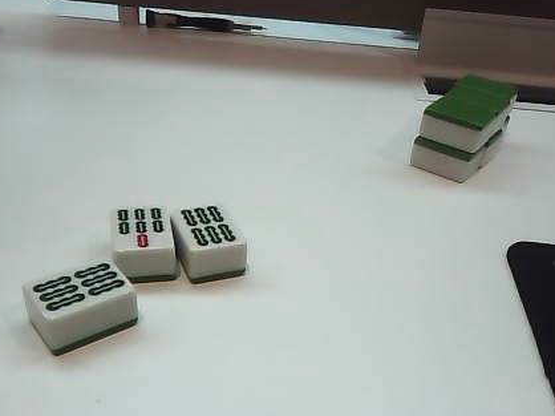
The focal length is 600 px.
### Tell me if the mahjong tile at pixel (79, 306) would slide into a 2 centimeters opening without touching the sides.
no

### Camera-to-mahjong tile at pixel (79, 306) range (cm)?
27.2

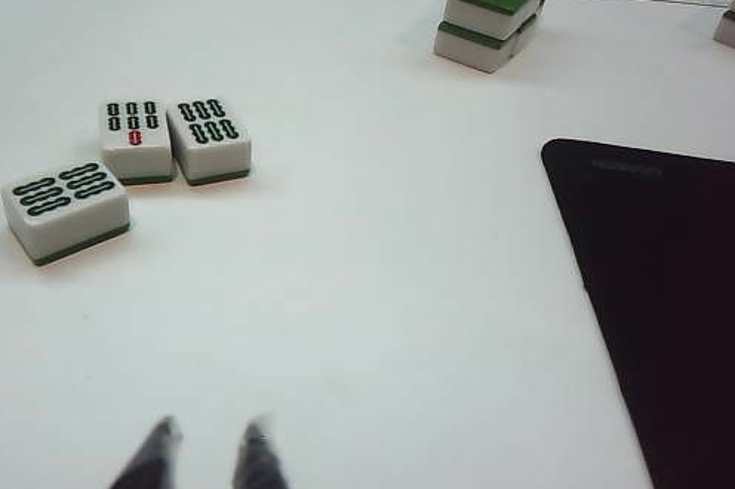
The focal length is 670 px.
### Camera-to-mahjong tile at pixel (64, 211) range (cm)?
27.2

